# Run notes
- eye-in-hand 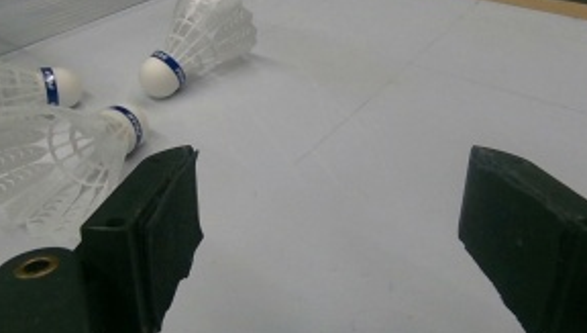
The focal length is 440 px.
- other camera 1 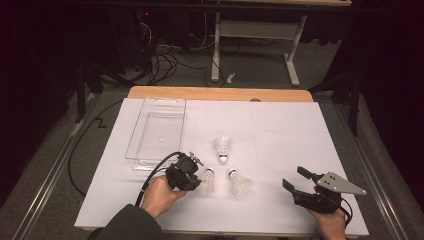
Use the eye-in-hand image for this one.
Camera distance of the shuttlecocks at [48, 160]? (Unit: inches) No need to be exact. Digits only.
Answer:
8
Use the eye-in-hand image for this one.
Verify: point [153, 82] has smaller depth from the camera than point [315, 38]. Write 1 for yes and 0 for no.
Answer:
1
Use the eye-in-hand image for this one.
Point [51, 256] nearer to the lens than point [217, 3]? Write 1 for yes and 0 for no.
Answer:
1
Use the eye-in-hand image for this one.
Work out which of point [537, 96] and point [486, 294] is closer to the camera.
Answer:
point [486, 294]
